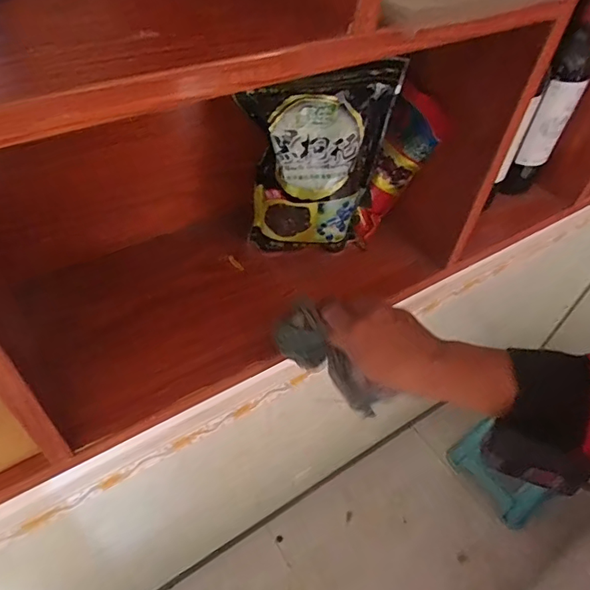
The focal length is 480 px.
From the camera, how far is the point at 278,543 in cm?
188.5

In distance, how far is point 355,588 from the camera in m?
1.838

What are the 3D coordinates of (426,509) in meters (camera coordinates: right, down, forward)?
(0.552, 0.905, 2.004)

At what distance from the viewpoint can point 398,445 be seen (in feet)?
6.843

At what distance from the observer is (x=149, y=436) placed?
103.0 cm

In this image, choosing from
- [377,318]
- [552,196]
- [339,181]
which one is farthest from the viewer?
[552,196]

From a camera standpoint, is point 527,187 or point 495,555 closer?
point 527,187

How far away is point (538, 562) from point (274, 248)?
5.953 feet

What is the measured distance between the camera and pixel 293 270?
629 millimetres

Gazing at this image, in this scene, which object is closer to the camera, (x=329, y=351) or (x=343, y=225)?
(x=329, y=351)

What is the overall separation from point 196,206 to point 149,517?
4.036ft

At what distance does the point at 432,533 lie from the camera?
1960 mm

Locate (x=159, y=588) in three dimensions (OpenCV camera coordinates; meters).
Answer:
(-0.447, 0.970, 1.574)

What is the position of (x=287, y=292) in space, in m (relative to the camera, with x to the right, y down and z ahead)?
(-0.010, -0.003, 0.631)

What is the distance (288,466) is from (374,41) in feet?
4.954

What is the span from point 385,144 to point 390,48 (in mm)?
272

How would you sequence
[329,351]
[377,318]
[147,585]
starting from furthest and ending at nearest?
[147,585]
[329,351]
[377,318]

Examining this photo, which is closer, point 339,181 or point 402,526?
point 339,181

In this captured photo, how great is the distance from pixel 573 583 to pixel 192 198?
1713mm

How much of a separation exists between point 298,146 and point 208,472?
4.220 feet

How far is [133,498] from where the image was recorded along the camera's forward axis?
1.421 meters

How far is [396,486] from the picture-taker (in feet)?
6.741

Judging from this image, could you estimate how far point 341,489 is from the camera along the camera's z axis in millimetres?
2041
